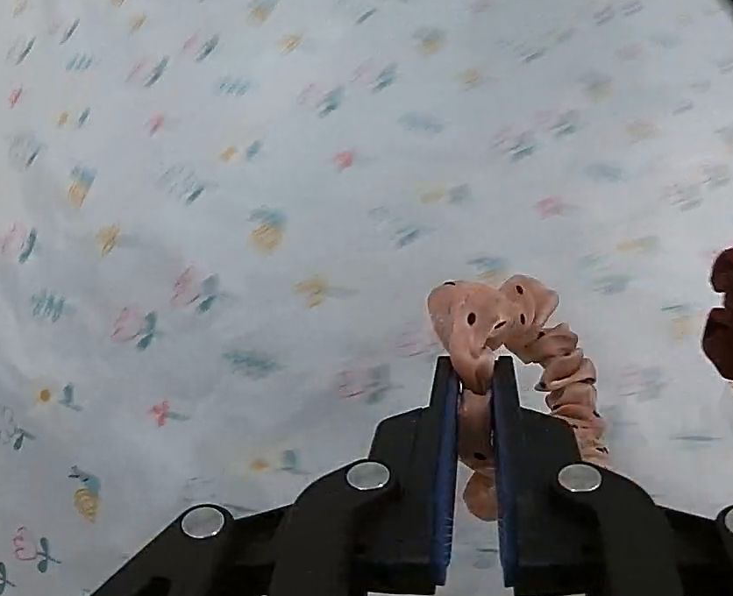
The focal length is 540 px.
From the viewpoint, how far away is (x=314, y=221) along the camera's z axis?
9.02 inches

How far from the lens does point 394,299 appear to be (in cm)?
22.0

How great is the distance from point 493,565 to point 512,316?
0.359 feet

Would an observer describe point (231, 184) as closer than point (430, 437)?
No

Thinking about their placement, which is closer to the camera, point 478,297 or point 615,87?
point 478,297

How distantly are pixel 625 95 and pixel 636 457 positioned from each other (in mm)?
197

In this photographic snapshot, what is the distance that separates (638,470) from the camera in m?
0.200

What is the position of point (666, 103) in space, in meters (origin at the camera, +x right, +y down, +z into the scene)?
(0.173, -0.112, 0.265)

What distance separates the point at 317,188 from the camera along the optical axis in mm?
234

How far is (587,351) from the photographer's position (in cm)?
21.6

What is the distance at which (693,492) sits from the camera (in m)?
0.197

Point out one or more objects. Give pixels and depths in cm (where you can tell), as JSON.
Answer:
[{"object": "tablecloth", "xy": [210, 118], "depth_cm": 24.2}, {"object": "pale pink scrunchie", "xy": [526, 355]}]

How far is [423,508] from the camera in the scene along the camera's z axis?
7.6 cm

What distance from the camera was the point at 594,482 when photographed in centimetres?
7.2

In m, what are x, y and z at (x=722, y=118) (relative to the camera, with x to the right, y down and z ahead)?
(0.216, -0.107, 0.265)

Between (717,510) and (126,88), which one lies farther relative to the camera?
(126,88)

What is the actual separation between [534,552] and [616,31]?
323 millimetres

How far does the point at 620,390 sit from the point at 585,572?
0.168m
